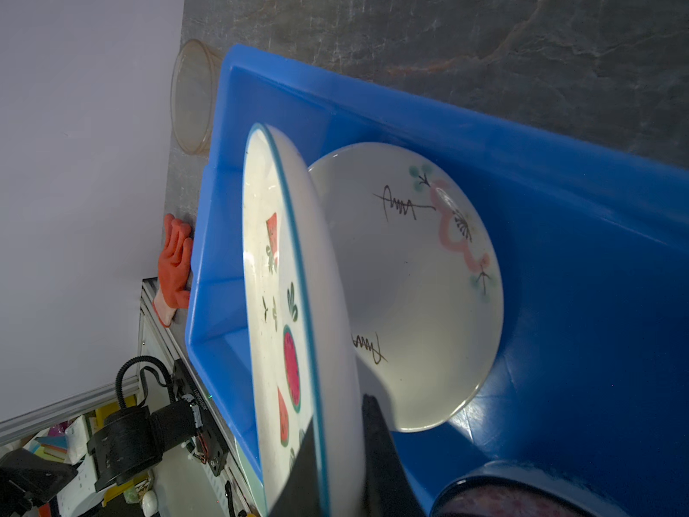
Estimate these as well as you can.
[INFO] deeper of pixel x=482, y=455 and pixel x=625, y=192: pixel x=482, y=455
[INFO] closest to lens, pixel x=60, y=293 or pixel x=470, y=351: pixel x=470, y=351
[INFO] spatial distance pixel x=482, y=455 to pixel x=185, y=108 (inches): 13.3
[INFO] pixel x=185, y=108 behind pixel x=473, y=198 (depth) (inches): 2.5
